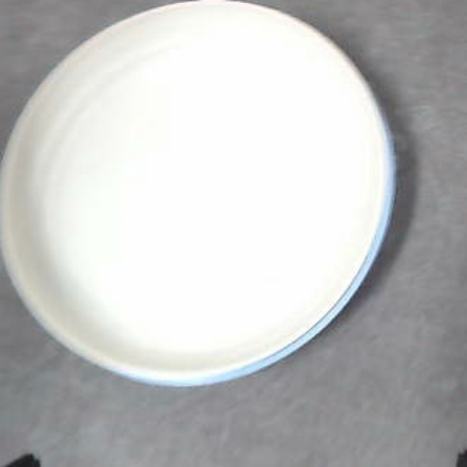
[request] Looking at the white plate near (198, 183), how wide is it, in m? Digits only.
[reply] 0.208
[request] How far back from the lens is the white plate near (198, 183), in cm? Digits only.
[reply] 35.7
